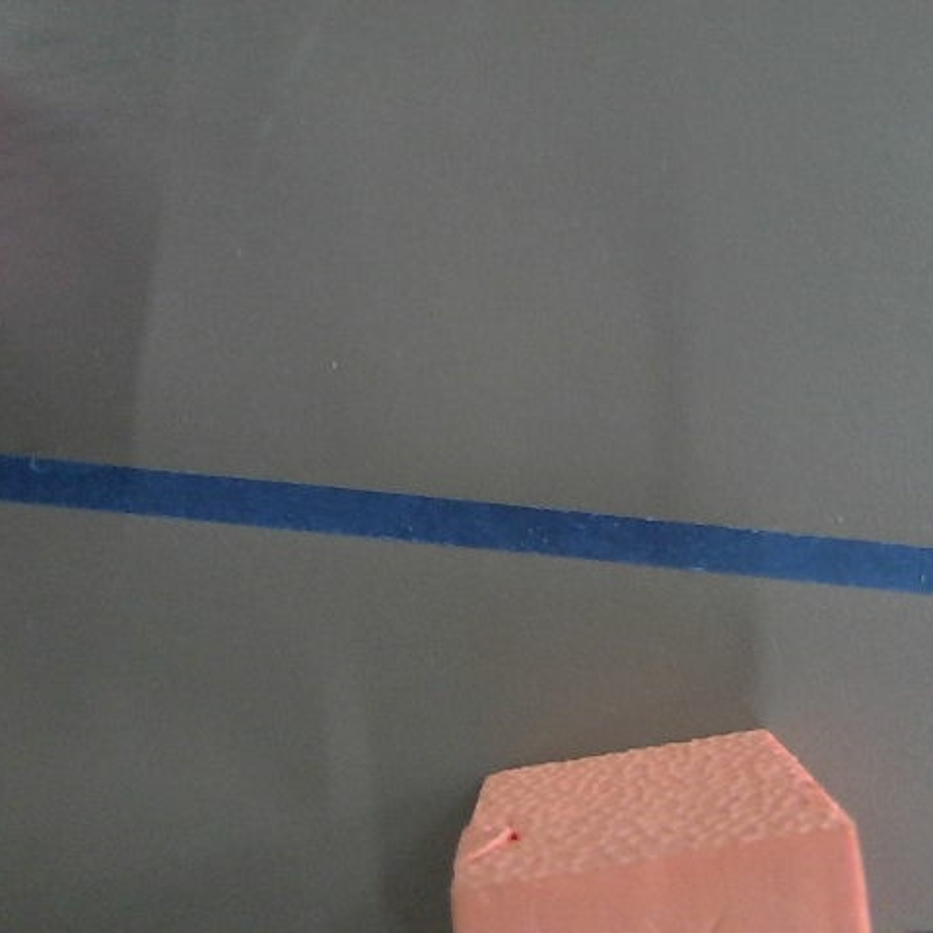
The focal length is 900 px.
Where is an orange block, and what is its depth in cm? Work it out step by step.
Location: (706, 834)
Endpoints: (463, 831), (856, 831)
Span in pixels = 856 − 463 = 393 px
True span ≈ 6.4 cm
Distance from the camera = focal length × true span / span in pixels = 900 × 6.4 / 393 = 14.7 cm
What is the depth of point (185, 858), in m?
0.19
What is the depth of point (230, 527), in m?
0.19
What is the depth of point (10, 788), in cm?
18.7
